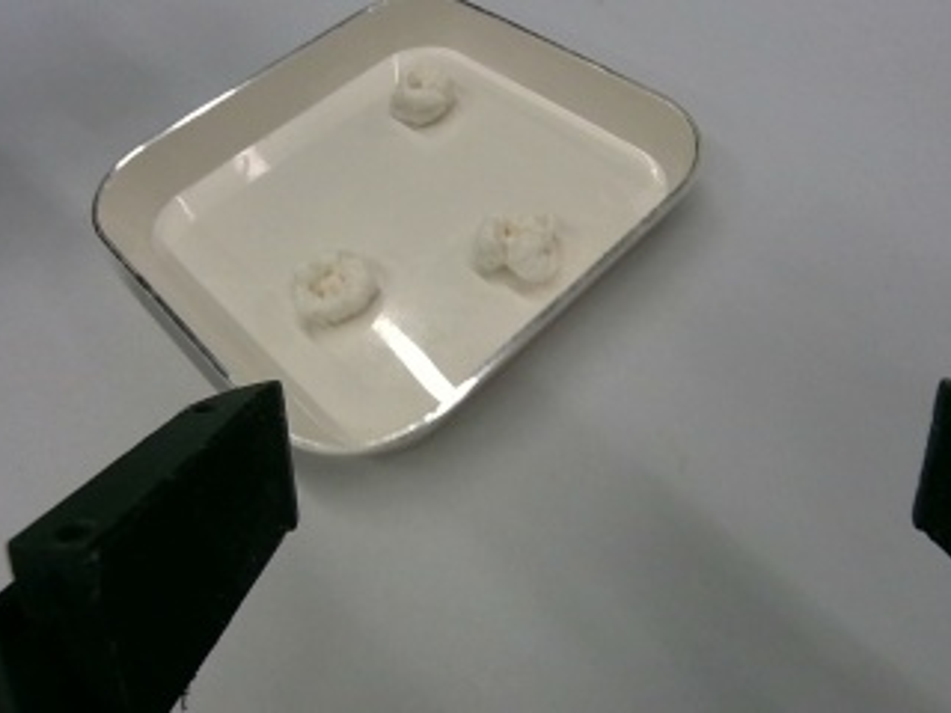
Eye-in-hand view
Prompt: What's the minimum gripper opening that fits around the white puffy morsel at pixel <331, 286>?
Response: 2.3 cm

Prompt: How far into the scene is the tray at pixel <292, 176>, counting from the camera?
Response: 22.1 cm

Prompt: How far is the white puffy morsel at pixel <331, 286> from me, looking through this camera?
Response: 18.4 cm

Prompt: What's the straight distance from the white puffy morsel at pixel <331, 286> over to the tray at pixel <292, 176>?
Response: 6.1 cm

